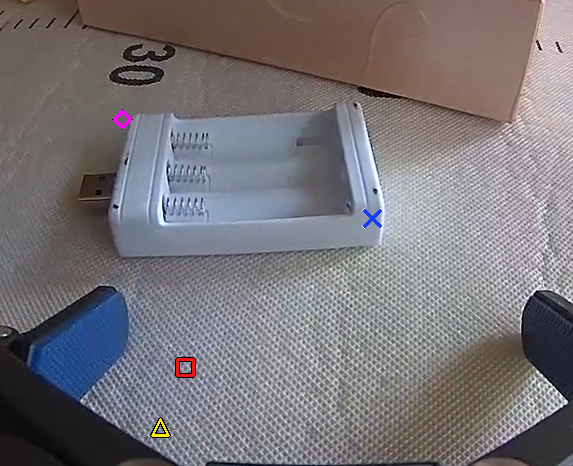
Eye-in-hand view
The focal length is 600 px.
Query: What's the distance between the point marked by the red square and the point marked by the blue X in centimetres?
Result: 6.4 centimetres
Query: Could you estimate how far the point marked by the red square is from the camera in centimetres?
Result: 15.1 centimetres
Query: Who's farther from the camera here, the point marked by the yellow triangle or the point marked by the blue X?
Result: the point marked by the blue X
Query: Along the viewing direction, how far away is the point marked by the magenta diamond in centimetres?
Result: 21.9 centimetres
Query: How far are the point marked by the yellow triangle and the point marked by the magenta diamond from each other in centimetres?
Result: 12.4 centimetres
